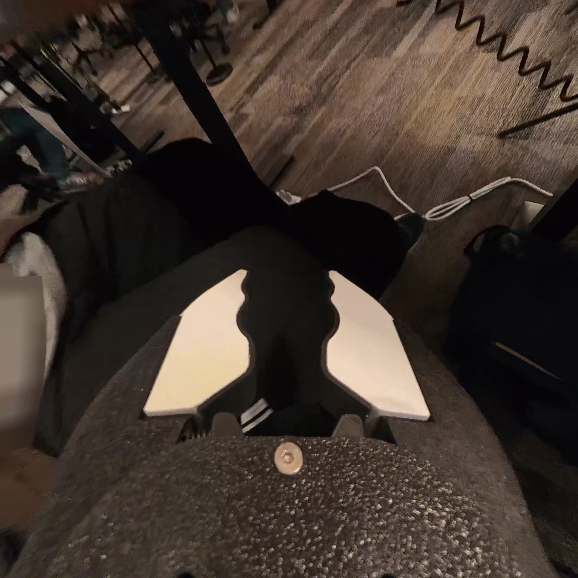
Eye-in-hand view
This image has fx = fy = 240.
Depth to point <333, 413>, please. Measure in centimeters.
Around 7.5 cm.
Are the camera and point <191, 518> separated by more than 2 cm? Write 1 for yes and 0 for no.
1
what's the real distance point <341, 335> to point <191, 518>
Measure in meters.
Around 0.061 m.
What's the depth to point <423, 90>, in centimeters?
Around 113.0 cm.
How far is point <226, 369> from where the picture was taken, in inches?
Around 2.9 in.
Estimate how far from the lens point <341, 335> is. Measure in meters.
Around 0.086 m.
